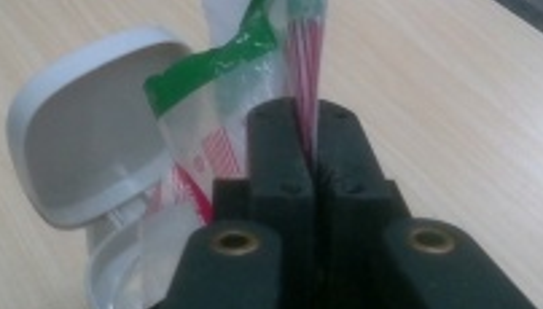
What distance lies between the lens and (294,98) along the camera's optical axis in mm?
109

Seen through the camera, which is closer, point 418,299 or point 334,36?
point 418,299

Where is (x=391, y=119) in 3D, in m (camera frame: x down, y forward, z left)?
(-0.026, 0.436, -0.088)

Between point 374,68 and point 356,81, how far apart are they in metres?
0.024

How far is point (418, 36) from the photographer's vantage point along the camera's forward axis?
50.2cm

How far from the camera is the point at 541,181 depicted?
423 mm

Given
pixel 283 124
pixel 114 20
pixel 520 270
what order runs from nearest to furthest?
pixel 283 124 → pixel 520 270 → pixel 114 20

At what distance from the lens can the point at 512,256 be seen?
0.380 m

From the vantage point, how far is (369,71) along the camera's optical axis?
46.6 centimetres

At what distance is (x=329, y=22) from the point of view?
0.495 meters

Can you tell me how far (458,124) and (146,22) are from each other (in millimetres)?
255

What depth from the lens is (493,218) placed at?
0.395 m

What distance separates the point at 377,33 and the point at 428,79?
0.199ft

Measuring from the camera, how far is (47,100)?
6.95 inches

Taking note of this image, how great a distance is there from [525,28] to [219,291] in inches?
21.30

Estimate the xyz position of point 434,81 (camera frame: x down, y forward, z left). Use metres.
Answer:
(-0.059, 0.470, -0.129)

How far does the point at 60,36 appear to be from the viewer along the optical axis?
43.8 cm

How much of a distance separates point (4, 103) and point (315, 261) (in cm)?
36.6

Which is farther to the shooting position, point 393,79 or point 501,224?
point 393,79

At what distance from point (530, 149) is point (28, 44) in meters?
0.383

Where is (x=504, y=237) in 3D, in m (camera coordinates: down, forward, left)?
(0.053, 0.388, -0.148)

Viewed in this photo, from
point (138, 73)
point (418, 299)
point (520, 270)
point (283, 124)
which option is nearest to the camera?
point (418, 299)

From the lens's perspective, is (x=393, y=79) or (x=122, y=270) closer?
(x=122, y=270)
